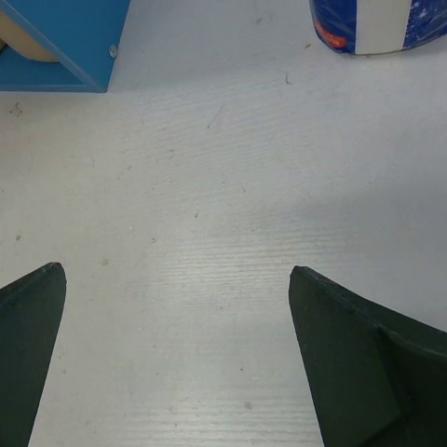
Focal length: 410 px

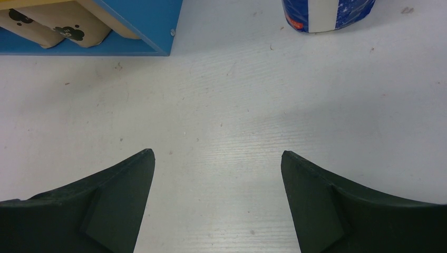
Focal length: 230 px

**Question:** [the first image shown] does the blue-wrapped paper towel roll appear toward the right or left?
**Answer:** right

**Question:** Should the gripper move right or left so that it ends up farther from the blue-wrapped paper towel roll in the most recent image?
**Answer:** left

